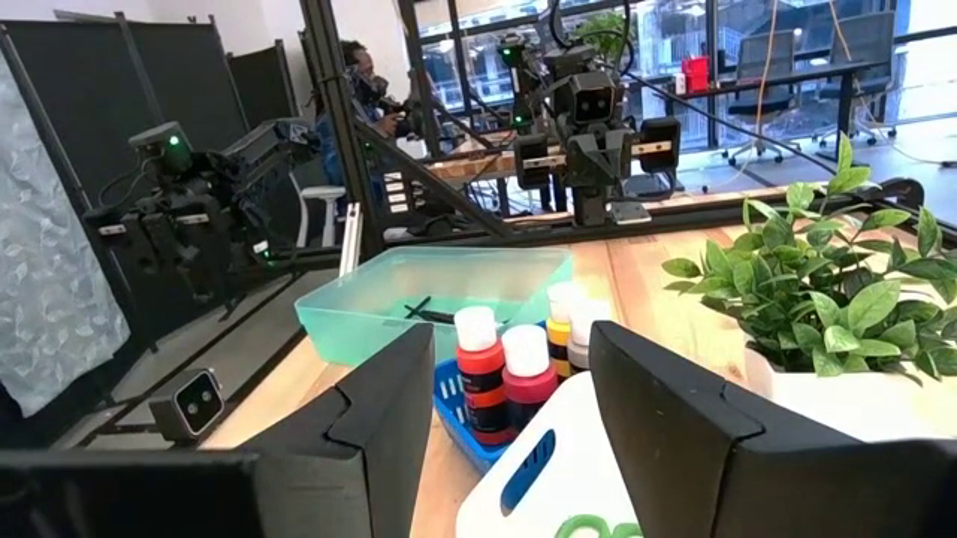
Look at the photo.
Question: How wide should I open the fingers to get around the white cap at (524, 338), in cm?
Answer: 2.6 centimetres

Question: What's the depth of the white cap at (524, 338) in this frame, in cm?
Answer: 29.6 centimetres

